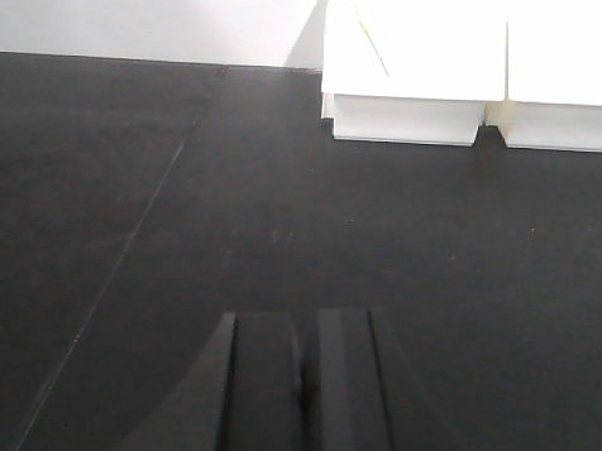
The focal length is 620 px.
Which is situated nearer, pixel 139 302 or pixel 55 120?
pixel 139 302

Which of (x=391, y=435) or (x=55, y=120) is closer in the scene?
(x=391, y=435)

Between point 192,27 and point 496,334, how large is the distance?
0.540m

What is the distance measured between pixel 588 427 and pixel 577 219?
0.664 ft

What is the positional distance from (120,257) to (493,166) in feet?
1.041

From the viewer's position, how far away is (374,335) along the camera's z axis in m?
0.105

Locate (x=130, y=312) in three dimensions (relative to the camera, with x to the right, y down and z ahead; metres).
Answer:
(-0.097, 0.050, 0.359)

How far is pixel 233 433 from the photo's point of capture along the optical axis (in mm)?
84

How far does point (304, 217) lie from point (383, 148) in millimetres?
142

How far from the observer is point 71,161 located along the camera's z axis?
0.518 metres

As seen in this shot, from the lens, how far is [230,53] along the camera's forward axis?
75.1 centimetres

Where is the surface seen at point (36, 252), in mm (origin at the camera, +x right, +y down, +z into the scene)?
(-171, 17, 406)

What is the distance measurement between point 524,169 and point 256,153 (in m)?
0.229

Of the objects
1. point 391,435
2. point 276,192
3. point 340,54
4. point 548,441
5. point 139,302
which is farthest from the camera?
point 340,54

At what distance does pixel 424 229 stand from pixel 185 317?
0.600ft

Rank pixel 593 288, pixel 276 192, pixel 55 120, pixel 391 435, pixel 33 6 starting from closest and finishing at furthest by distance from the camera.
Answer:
1. pixel 391 435
2. pixel 593 288
3. pixel 276 192
4. pixel 55 120
5. pixel 33 6

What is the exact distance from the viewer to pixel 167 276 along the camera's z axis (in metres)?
0.389

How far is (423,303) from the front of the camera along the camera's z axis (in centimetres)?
37.4

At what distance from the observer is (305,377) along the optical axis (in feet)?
0.317

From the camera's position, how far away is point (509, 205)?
0.479m

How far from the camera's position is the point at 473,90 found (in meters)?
0.519

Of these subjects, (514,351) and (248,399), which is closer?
(248,399)

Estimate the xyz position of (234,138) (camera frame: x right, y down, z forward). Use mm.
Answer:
(-60, -80, 567)
